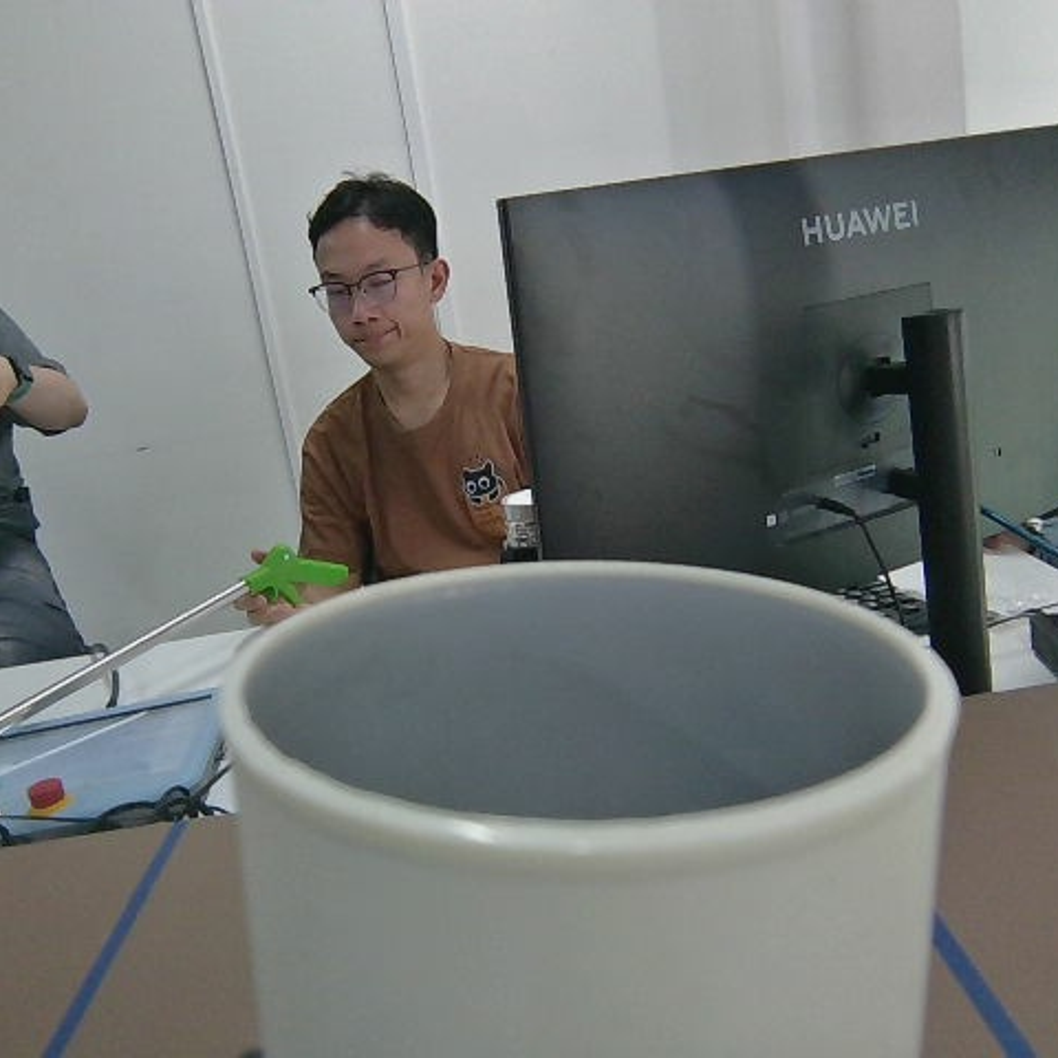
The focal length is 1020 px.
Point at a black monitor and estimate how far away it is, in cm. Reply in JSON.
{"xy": [706, 318], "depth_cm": 67.2}
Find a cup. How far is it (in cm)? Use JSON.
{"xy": [629, 865], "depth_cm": 8.4}
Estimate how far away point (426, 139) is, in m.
2.374
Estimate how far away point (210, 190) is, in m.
2.379
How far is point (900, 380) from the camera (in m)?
0.723
